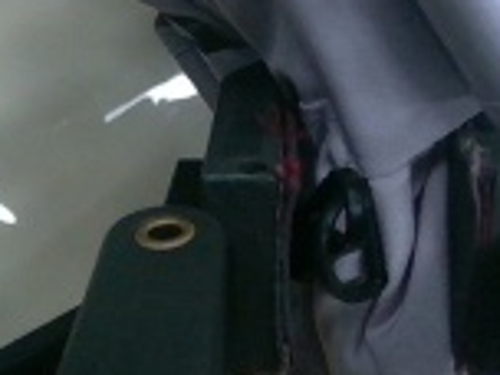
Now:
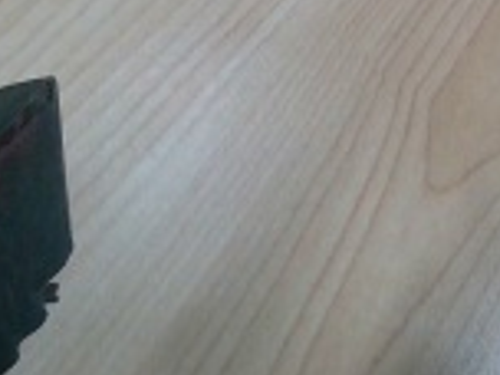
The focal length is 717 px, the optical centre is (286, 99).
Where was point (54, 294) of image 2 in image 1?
out of view
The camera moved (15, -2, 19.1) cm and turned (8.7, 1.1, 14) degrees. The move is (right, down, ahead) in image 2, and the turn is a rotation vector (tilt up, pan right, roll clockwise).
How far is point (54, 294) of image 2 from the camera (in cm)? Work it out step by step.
Same point in image 1: out of view, so can't triangulate
Depth ≈ 12.6 cm
